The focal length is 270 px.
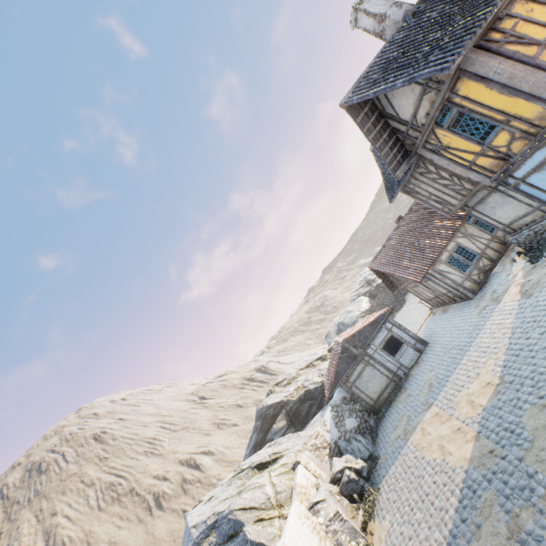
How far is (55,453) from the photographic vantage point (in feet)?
192

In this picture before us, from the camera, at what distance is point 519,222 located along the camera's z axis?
12.9 metres

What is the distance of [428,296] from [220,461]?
38191 millimetres

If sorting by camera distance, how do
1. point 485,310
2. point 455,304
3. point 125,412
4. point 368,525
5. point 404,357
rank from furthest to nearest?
1. point 125,412
2. point 404,357
3. point 455,304
4. point 485,310
5. point 368,525

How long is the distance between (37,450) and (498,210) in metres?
95.8

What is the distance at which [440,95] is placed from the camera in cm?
860

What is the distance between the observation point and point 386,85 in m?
8.68

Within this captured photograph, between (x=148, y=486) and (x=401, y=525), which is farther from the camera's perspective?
(x=148, y=486)

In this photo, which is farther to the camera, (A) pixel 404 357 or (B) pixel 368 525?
(A) pixel 404 357

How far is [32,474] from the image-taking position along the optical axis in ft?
184

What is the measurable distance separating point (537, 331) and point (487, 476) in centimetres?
523

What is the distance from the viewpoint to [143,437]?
53.8 m

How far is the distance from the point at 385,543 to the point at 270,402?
2163 cm

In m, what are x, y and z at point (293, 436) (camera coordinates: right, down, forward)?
(1.48, 12.09, 20.20)

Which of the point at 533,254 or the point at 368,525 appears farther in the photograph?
the point at 533,254

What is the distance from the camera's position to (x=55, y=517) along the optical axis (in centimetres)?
4272

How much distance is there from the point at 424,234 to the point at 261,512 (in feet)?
60.5

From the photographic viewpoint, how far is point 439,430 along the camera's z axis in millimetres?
10906

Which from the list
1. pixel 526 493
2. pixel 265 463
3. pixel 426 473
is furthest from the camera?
pixel 265 463

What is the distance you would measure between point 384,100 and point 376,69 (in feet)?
3.36

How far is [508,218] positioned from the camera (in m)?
13.1

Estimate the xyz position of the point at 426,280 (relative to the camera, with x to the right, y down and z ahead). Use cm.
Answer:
(1019, 48, 1806)

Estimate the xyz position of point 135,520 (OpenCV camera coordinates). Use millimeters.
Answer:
(-18737, 33703, 37125)
